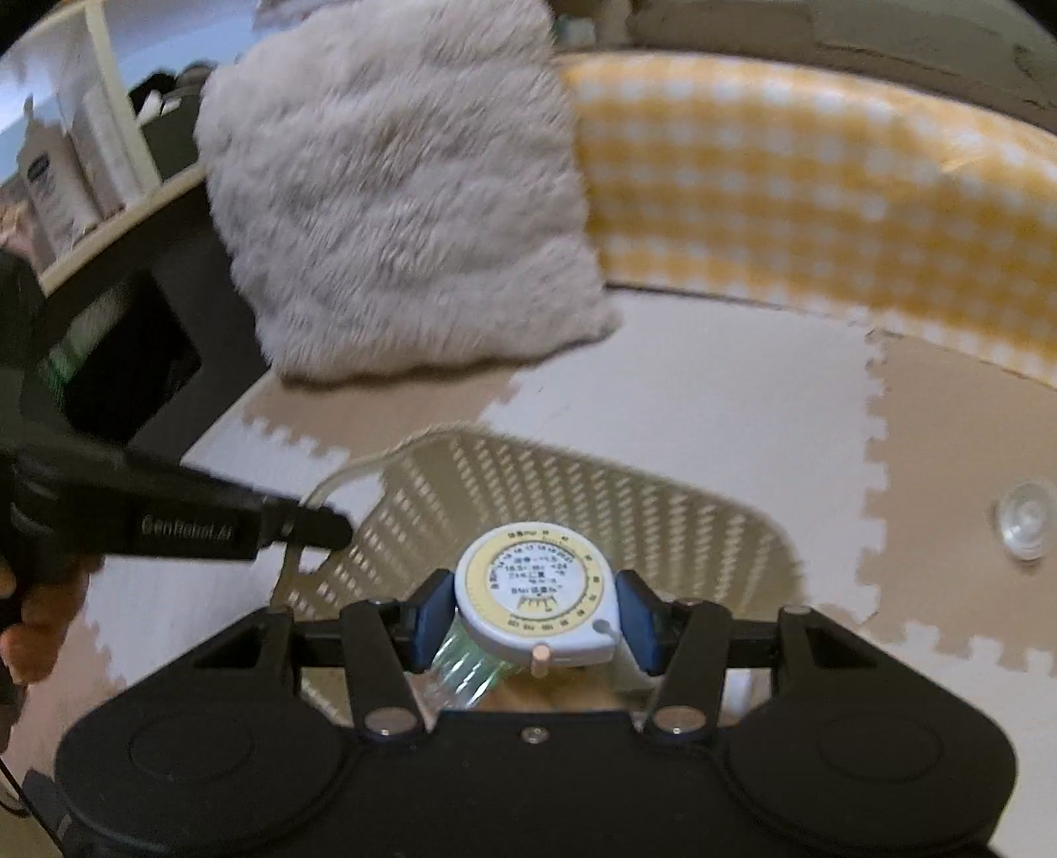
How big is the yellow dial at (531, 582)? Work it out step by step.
Real size ≈ 3.9 cm
Edge pixels: (466, 590), (602, 574)
Size in the image = √((602 - 466)² + (590 - 574)²) = 137 px
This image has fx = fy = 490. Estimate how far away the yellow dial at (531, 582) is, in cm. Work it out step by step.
Distance = focal length × real size / size in the image = 490 × 3.9 / 137 = 13.9 cm
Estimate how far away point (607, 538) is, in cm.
23.3
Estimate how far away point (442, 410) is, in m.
0.401
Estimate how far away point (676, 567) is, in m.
0.218
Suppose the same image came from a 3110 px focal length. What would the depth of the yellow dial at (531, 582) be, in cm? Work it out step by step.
Distance = focal length × real size / size in the image = 3110 × 3.9 / 137 = 88.5 cm
